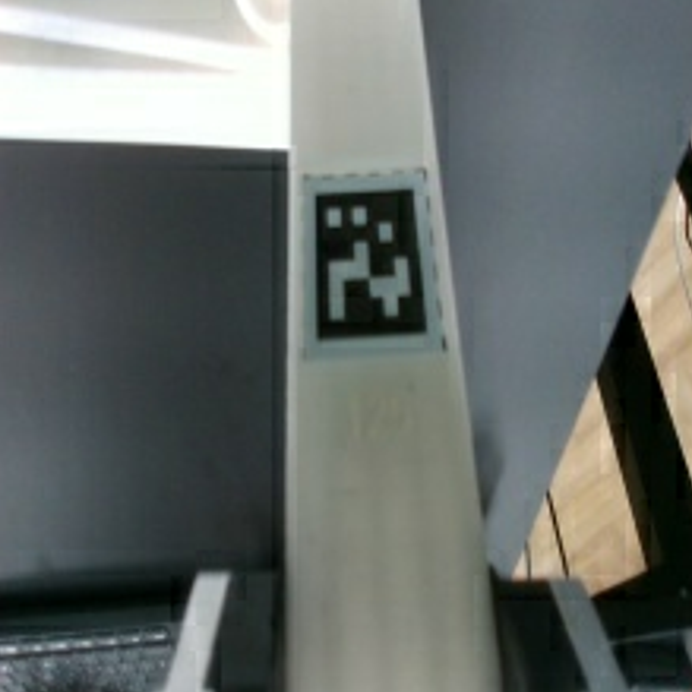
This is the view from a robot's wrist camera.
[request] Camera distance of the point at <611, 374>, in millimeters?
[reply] about 855 mm
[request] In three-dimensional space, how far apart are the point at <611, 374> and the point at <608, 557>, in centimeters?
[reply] about 213.4 cm
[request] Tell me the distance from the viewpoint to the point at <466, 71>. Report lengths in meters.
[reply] about 0.243 m
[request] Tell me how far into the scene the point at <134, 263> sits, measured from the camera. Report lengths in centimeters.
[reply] about 28.2 cm
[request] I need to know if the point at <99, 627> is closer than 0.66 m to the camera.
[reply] yep
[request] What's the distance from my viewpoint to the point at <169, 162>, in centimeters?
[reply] about 25.4 cm
